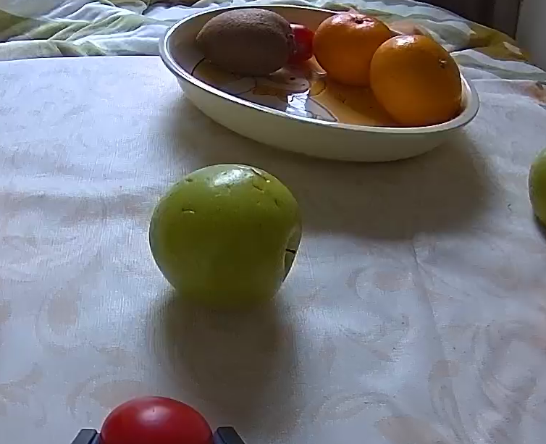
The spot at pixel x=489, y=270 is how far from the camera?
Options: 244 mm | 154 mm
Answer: 244 mm
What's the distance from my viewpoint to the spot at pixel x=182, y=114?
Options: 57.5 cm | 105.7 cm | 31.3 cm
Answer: 31.3 cm
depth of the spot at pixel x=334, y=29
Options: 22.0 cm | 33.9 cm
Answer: 33.9 cm
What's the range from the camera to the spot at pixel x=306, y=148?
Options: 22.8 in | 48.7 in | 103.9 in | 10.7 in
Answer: 10.7 in
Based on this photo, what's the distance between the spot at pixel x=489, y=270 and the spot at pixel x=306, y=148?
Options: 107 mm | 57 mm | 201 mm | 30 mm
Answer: 107 mm
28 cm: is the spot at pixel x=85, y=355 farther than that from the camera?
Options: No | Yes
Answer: No
